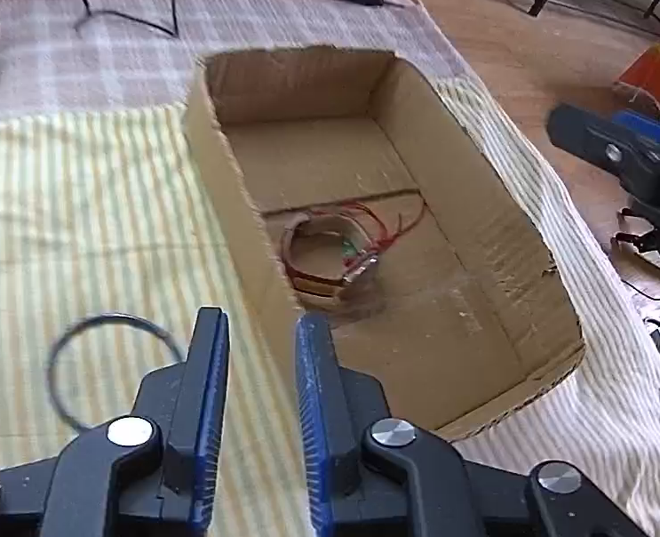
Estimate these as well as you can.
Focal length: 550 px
Can you tell how far the spot at pixel (x=238, y=235) is from the camera? Tell me briefly.
Maybe 29.2 centimetres.

The red-strapped watch at (x=329, y=263): more than 44 centimetres from the lens or not?
No.

Assess if the open cardboard box at (x=480, y=196) is at a larger distance from the camera than the spot at pixel (x=58, y=294).
Yes.

From where the camera stands, is the spot at pixel (x=393, y=110) or the spot at pixel (x=2, y=86) closer? Tell me briefly.
The spot at pixel (x=2, y=86).

Of the two, the spot at pixel (x=607, y=58) and the spot at pixel (x=35, y=23), which is closest to the camera? Tell me briefly.
That would be the spot at pixel (x=35, y=23).

If I'm looking through this camera, how far away is the spot at pixel (x=401, y=438)? Tell me briefly.
8.1 centimetres.

I want to know how far the red-strapped watch at (x=329, y=263) is from the spot at pixel (x=2, y=86). Tell me briefly.
Roughly 26.0 centimetres in a straight line.

